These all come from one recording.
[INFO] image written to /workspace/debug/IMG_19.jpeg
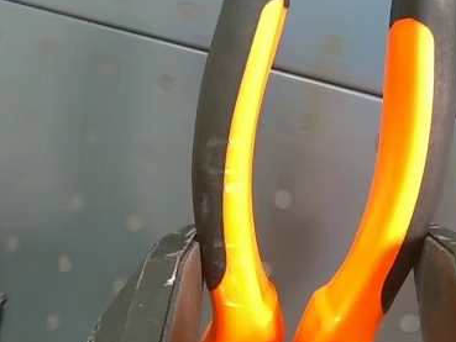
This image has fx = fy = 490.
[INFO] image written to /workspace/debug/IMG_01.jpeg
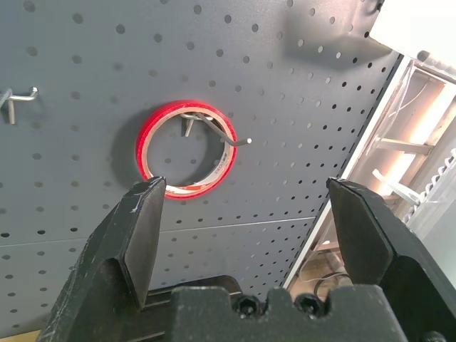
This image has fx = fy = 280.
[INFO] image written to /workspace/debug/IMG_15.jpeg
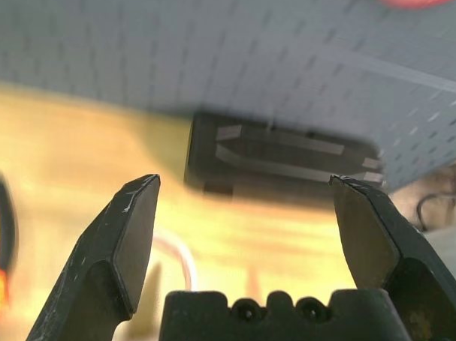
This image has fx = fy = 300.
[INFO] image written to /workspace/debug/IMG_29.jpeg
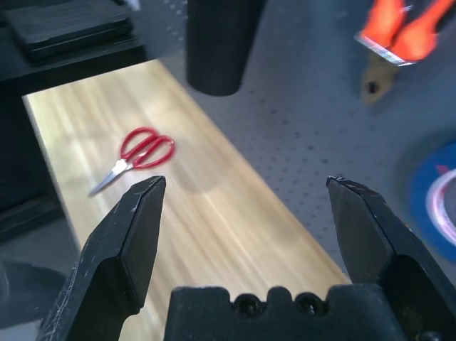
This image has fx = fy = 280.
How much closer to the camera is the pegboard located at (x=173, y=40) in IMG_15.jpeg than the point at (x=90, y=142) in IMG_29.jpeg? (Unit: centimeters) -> 27.7cm
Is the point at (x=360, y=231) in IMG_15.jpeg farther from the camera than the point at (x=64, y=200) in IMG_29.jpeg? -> no
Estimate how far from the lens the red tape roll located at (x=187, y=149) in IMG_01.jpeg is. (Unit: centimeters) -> 25.6cm
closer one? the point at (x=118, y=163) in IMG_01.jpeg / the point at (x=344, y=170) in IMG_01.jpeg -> the point at (x=118, y=163) in IMG_01.jpeg
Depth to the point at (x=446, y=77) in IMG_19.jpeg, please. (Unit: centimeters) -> 10.8cm
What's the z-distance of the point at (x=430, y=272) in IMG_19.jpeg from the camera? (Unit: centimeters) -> 11.1cm
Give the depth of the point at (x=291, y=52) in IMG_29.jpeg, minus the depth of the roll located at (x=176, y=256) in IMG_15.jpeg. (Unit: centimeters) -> 5.8cm
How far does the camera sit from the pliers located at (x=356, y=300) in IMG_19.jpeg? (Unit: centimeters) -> 11.2cm
